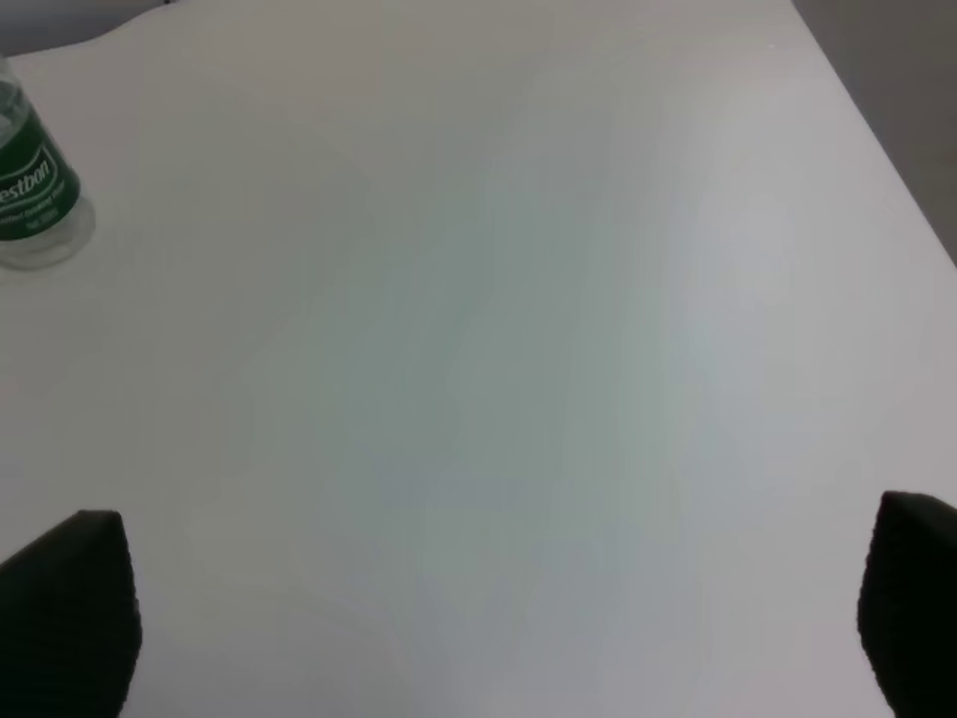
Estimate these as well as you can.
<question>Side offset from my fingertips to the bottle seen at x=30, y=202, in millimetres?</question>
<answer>180 millimetres to the left</answer>
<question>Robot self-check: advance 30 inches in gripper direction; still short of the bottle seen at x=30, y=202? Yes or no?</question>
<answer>no</answer>
